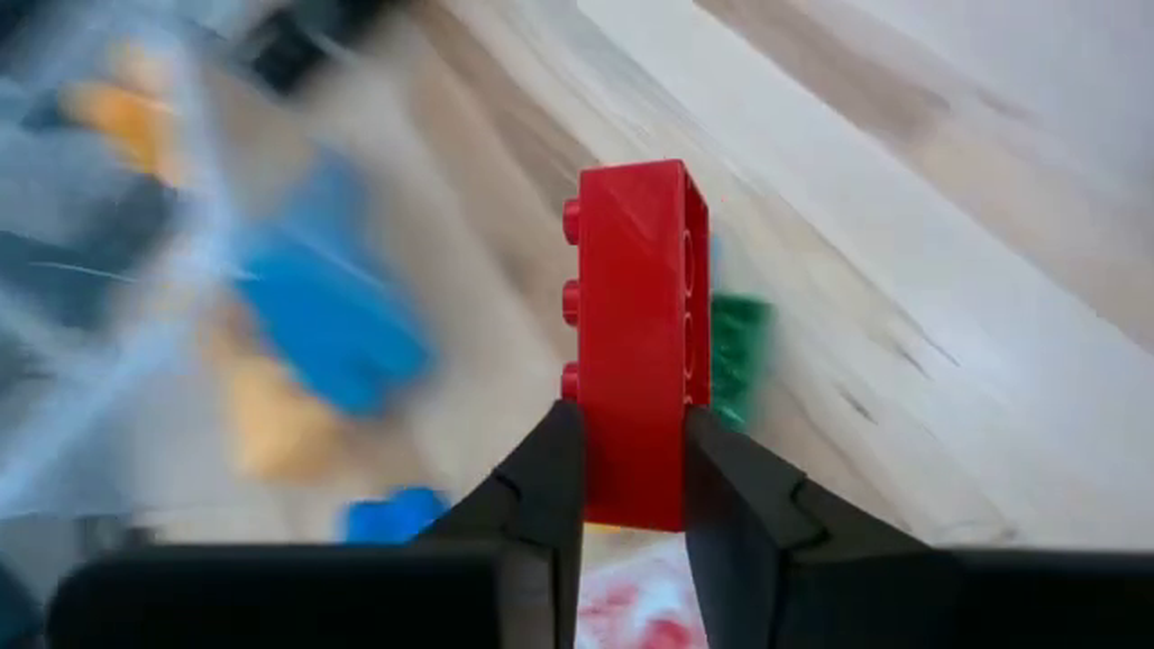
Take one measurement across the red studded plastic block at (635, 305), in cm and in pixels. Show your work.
True size ≈ 6.5 cm
Opposite edges: (635, 164), (635, 527)
Size in pixels = 527 - 164 = 363 px
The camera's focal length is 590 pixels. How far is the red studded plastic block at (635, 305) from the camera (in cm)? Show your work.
Depth = focal length × true size / size in pixels = 590 × 6.5 / 363 = 10.6 cm
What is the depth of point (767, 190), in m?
0.27
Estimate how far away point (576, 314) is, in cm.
11.2
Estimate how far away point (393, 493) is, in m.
0.31
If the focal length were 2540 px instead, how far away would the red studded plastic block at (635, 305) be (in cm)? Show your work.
Depth = focal length × true size / size in pixels = 2540 × 6.5 / 363 = 45.5 cm
